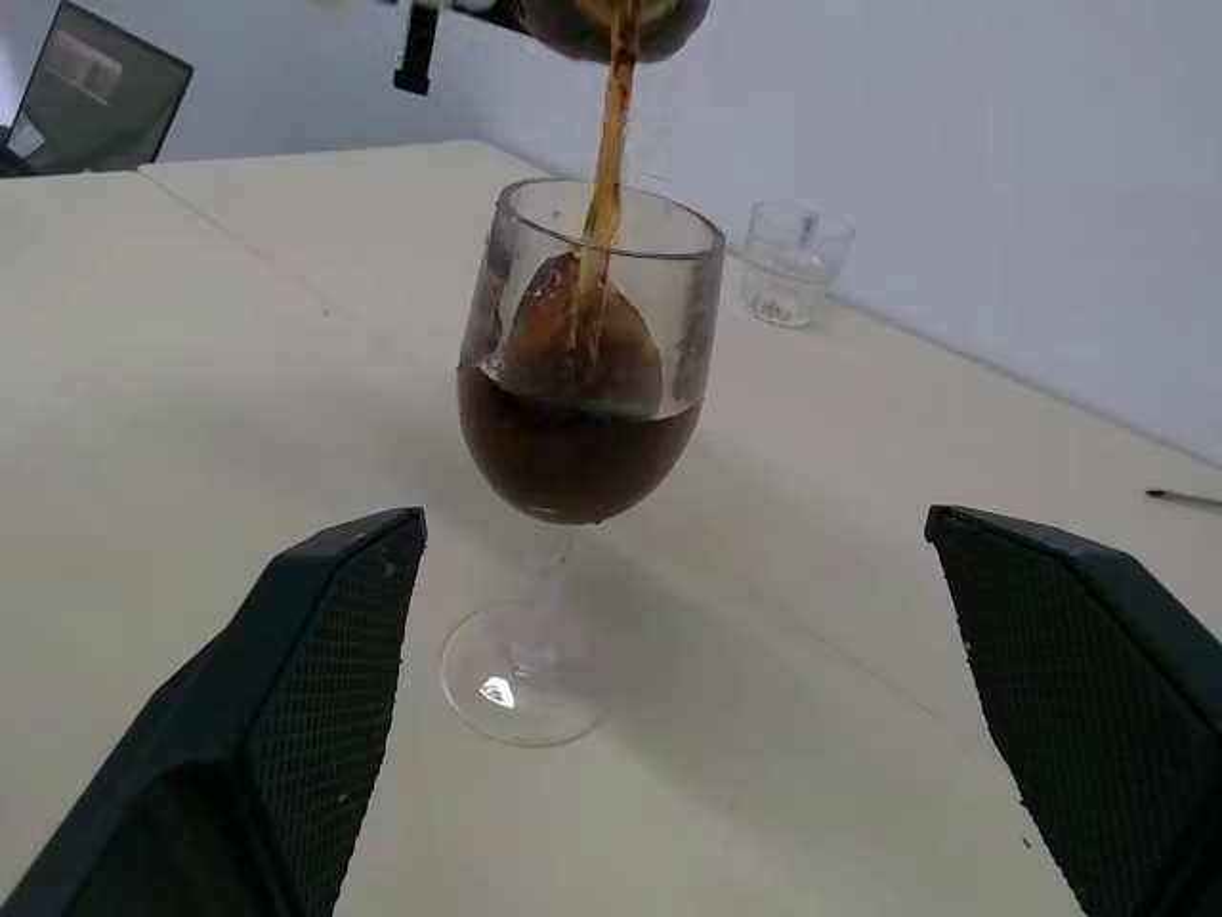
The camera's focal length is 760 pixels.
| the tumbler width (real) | 7 centimeters. |
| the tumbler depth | 58 centimeters. |
